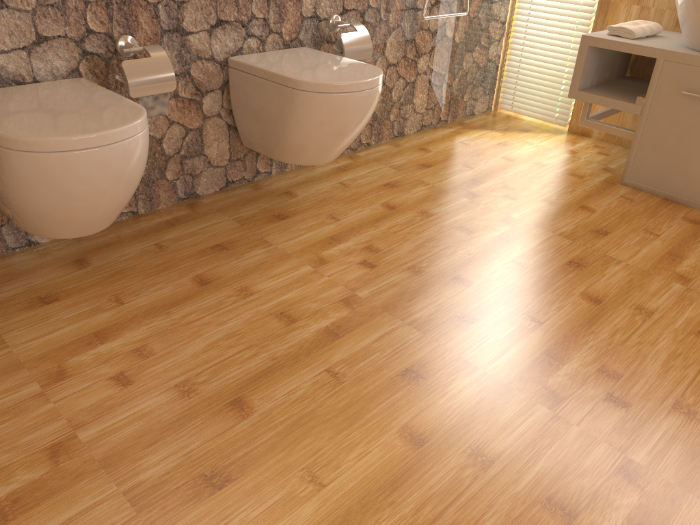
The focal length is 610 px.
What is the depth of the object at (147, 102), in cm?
186.9
